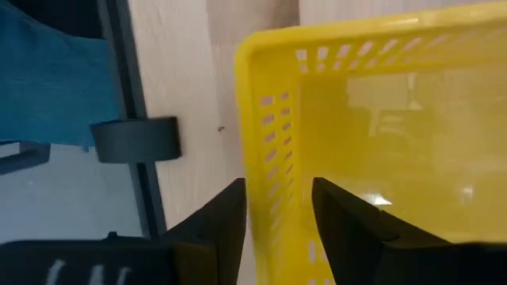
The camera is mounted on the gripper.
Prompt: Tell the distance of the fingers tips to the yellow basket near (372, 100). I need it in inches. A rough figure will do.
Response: 3

